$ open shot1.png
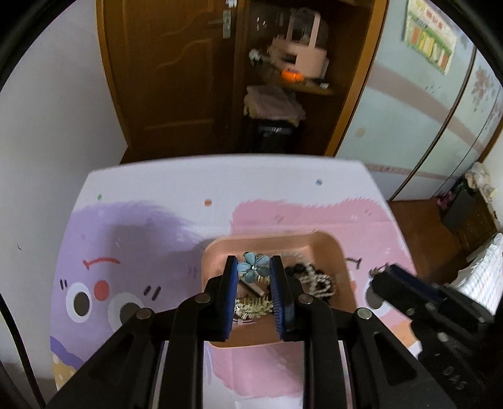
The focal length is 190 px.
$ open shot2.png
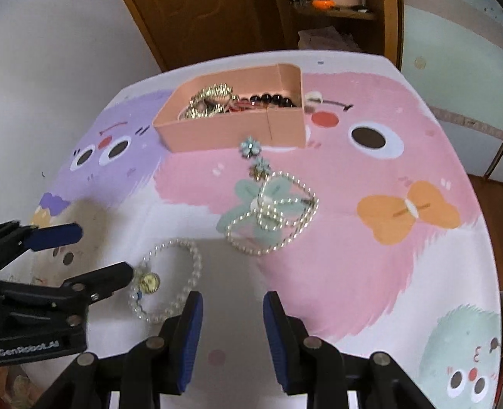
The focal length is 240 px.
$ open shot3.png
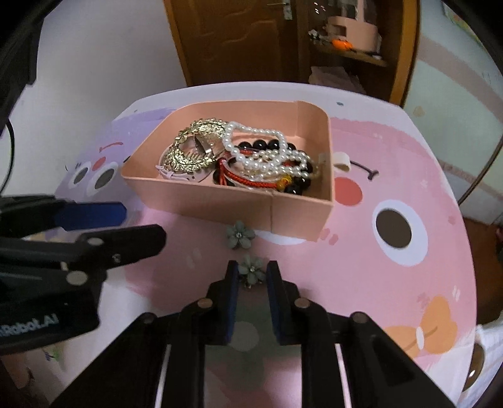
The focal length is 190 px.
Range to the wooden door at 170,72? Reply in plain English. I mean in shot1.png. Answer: Depth: 91 centimeters.
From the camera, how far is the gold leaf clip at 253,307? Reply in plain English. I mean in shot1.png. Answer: About 21 centimeters from the camera.
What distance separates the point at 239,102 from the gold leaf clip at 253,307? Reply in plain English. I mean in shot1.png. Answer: 128 centimeters
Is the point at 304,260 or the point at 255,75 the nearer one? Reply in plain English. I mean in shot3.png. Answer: The point at 304,260, I think.
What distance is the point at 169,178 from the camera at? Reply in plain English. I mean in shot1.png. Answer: Its depth is about 34 centimeters.
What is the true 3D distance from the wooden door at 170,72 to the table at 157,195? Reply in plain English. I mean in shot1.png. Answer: That's roughly 110 centimeters.
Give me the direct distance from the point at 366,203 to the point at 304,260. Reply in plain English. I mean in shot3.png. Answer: About 8 centimeters apart.
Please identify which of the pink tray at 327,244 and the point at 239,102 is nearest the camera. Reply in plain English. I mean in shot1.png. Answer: The pink tray at 327,244 is nearer.
